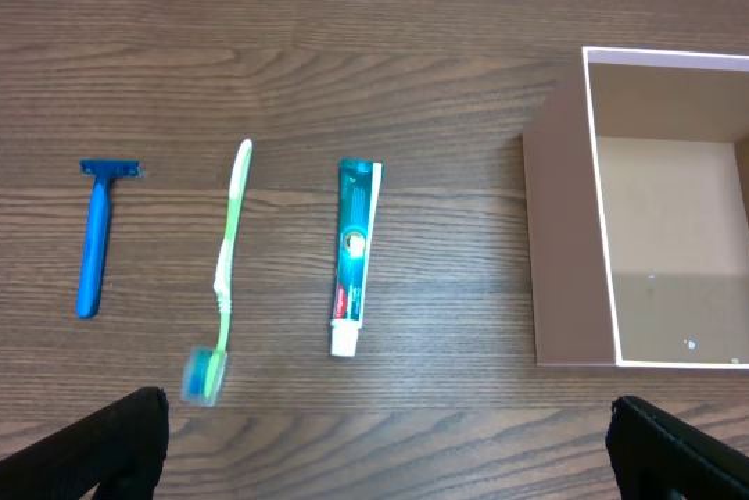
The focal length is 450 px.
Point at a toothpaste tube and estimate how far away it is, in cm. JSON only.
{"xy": [359, 171], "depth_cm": 33.8}
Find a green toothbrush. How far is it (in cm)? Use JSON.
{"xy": [205, 365], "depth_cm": 29.0}
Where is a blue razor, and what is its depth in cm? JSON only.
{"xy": [107, 168], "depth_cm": 32.0}
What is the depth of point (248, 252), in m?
0.32
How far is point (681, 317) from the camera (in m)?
0.34
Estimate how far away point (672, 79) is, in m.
0.29
